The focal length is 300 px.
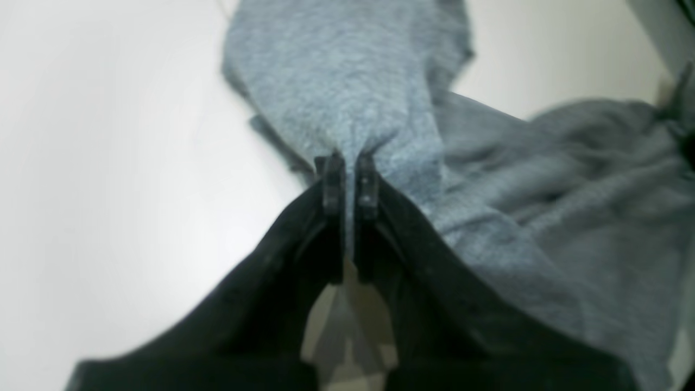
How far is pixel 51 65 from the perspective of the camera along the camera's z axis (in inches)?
7.54

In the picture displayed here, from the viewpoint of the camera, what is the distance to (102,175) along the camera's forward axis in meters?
0.181

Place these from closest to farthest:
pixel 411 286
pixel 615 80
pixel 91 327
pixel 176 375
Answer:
pixel 176 375, pixel 411 286, pixel 91 327, pixel 615 80

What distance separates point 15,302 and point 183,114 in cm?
14.0

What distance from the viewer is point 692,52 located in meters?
0.308

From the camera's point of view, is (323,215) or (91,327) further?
(91,327)

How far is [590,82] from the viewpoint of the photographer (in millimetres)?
270

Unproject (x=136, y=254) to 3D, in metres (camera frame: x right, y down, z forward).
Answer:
(-0.129, 0.033, 0.174)

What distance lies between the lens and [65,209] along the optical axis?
6.80 inches

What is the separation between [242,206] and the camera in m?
0.192

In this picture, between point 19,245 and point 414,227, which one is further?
point 19,245

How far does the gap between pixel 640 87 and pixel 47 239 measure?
1.593 feet

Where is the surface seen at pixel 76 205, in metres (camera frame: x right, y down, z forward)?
(-0.166, 0.004, 0.174)

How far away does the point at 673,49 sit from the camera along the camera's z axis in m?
0.303

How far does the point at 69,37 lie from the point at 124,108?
68 millimetres

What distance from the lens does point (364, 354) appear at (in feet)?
0.590

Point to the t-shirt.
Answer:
(348,81)

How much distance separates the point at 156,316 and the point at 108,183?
8.7cm
